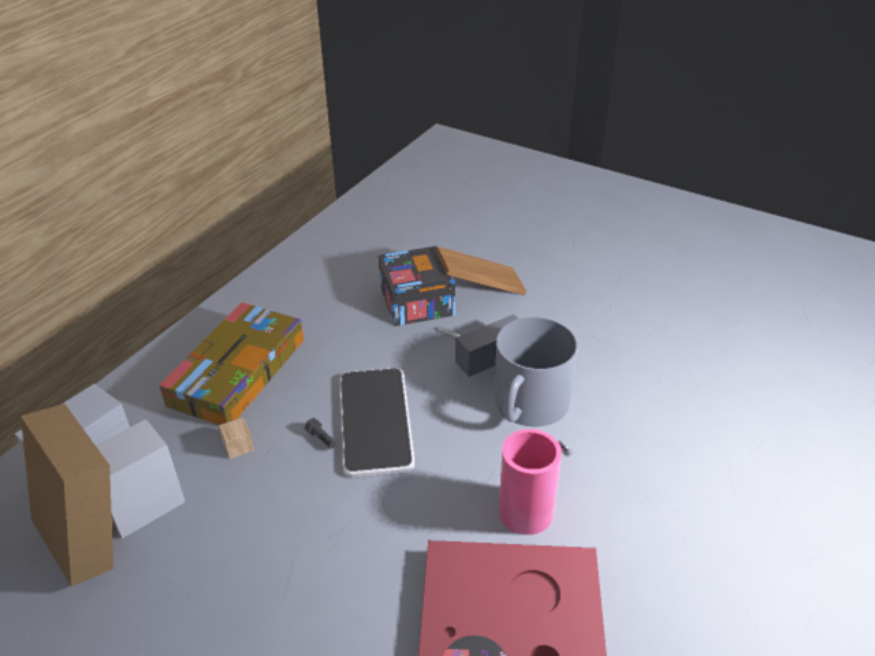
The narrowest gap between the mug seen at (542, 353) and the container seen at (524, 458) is 6.6 centimeters.
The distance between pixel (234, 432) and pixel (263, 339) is 13.5 centimeters.
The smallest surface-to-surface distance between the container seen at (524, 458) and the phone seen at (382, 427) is 9.6 centimeters.
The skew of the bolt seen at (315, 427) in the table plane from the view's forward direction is 41 deg.
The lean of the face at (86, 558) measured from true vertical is 0 deg.
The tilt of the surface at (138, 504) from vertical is 0 deg.
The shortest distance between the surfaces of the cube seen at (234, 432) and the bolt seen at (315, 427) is 5.5 centimeters.
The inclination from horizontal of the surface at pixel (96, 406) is 0 deg.
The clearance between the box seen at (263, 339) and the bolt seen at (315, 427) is 7.7 centimeters.
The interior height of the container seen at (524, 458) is 8.6 centimeters.
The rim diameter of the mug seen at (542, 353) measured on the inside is 8.1 centimeters.
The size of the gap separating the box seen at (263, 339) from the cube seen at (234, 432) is 1.5 centimeters.
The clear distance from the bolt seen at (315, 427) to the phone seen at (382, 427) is 0.5 centimeters.
